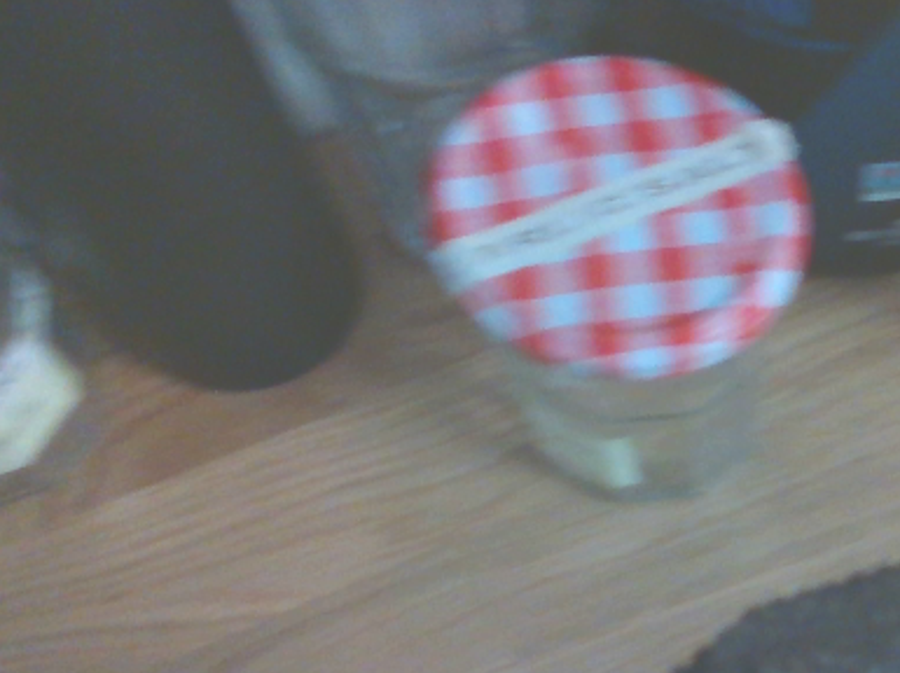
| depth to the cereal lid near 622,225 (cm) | 29.7 |
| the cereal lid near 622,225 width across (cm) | 7.9 |
